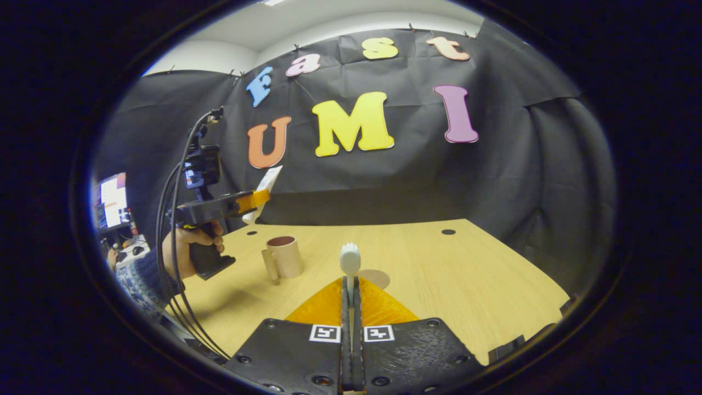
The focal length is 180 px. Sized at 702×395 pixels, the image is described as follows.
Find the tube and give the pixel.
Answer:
(272, 176)

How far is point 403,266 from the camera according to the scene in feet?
1.27

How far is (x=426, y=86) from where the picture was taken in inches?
22.97

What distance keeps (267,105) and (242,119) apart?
0.22 m

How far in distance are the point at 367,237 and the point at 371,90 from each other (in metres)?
0.75

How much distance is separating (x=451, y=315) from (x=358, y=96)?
0.94 metres

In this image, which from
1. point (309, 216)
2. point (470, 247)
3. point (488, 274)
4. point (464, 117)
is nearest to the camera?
point (488, 274)

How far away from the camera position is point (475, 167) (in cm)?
58.8

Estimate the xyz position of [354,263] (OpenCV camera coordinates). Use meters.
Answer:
(0.001, 0.051, 0.124)

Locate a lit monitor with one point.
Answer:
(112,200)

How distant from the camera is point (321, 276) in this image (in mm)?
373

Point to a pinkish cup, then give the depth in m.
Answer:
(284,256), 0.346 m

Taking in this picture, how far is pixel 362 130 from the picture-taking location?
27.80 inches

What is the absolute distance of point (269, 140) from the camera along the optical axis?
2.788 feet

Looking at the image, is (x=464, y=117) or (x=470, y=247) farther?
(x=464, y=117)

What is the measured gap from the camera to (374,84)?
2.184 feet

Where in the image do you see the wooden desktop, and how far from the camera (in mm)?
[466,274], 299 mm

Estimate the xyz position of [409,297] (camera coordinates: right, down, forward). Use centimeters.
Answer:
(10.6, 19.9, 27.1)

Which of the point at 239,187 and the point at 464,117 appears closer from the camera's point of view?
the point at 464,117

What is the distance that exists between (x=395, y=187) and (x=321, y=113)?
540mm

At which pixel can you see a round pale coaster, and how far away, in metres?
(377, 278), 0.350 metres

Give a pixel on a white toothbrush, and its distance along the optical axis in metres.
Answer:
[350,262], 0.124 metres

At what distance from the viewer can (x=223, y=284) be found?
0.30 meters
